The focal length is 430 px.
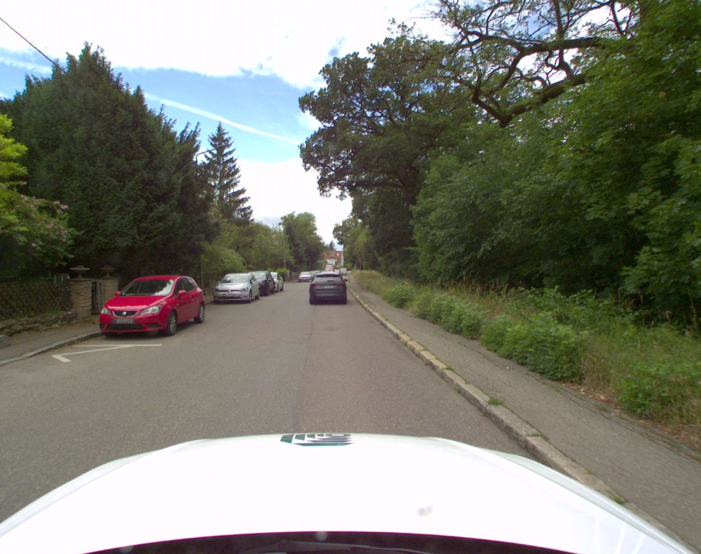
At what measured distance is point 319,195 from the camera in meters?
37.0

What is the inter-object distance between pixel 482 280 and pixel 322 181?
740 inches

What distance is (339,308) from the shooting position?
16890mm

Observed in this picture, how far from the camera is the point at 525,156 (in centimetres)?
1149

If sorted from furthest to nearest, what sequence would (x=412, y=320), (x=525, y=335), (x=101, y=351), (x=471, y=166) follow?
(x=471, y=166) → (x=412, y=320) → (x=101, y=351) → (x=525, y=335)

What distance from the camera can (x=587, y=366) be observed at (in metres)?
5.60

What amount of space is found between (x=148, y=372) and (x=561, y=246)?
10701 mm

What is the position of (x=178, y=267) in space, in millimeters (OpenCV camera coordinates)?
(-8087, -444, 19327)

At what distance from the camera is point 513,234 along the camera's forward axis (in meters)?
12.7

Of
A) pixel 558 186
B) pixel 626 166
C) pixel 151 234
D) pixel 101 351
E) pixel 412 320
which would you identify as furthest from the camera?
pixel 151 234

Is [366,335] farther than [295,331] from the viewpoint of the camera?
No

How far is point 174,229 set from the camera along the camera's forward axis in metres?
14.5

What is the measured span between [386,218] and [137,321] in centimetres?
2754

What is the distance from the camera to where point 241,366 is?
6.68 metres

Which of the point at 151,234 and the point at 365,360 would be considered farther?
the point at 151,234

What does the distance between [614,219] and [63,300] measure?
45.7 ft

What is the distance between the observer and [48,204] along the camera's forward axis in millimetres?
10197

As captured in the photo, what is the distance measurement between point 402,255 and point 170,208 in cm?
2244

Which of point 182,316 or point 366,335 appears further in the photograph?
point 182,316

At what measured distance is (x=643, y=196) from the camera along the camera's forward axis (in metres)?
7.88

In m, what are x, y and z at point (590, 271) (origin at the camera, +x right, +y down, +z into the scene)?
(6.61, -0.15, 12.70)

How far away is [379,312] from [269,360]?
742cm

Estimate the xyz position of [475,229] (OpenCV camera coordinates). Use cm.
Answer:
(462, -179, 1670)
